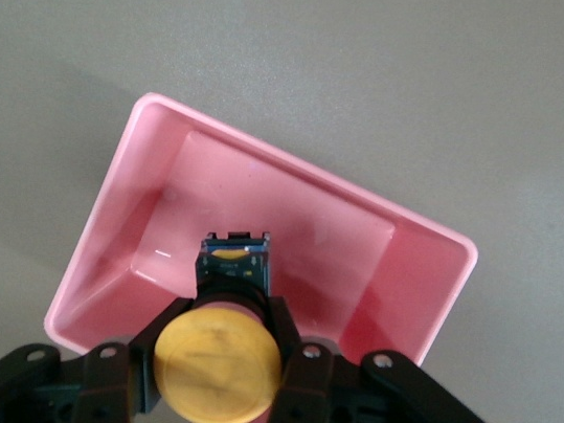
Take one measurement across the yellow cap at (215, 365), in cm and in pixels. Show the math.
Real span ≈ 3.6 cm
Endpoints: (154, 365), (279, 365)
Apparent span = 279 - 154 = 125 px
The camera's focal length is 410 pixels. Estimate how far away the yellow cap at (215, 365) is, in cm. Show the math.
Distance from the camera = focal length * real span / apparent span = 410 * 3.6 / 125 = 11.8 cm
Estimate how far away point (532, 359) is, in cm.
22.9
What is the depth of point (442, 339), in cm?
23.0
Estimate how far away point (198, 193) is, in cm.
22.6
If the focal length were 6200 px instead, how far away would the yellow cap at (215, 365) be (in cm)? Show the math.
Distance from the camera = focal length * real span / apparent span = 6200 * 3.6 / 125 = 178.6 cm
